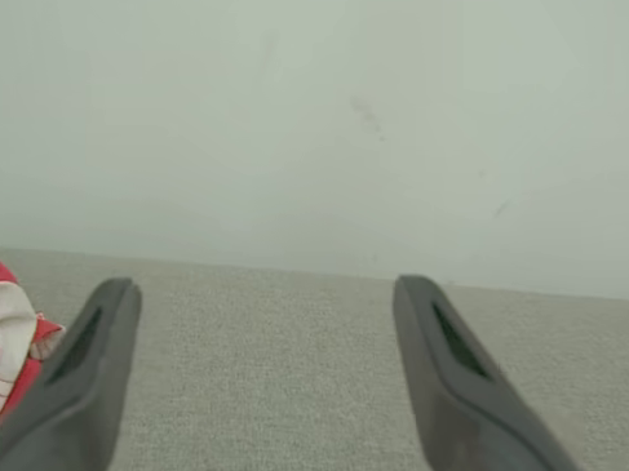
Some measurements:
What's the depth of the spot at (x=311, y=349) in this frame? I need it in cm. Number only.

34.9

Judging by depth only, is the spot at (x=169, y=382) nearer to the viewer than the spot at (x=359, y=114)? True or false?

true

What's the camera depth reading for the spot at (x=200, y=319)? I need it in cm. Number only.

35.9

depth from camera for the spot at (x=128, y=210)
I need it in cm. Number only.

62.1

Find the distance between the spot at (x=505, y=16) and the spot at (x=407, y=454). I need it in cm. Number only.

44.2

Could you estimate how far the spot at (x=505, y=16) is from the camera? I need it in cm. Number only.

58.7

